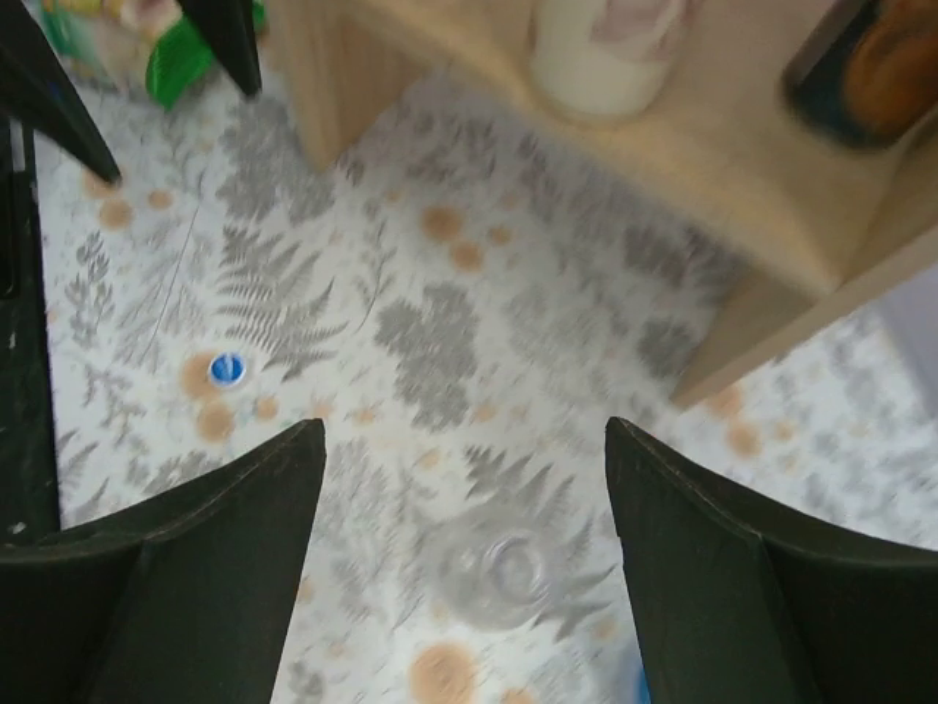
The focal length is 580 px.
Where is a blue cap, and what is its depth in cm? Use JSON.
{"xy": [226, 370], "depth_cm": 44.6}
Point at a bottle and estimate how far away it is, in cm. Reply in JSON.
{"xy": [604, 55], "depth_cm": 26.6}
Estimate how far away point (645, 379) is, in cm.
48.9
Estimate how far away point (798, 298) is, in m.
0.329
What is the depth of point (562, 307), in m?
0.506
